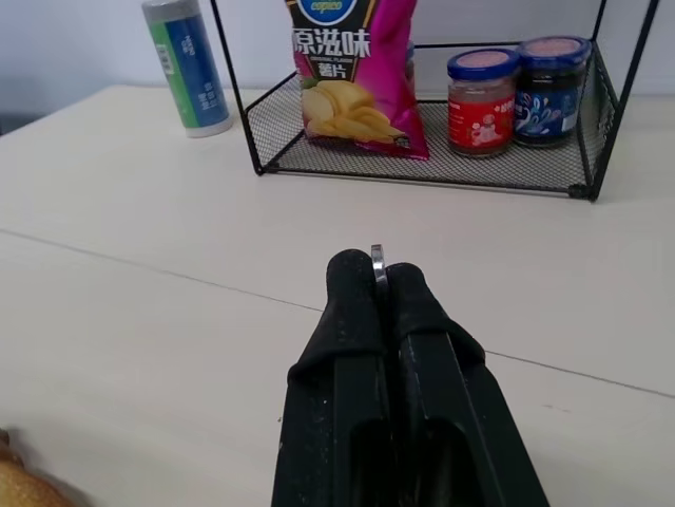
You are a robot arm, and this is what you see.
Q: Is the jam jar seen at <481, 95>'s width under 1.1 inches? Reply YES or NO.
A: NO
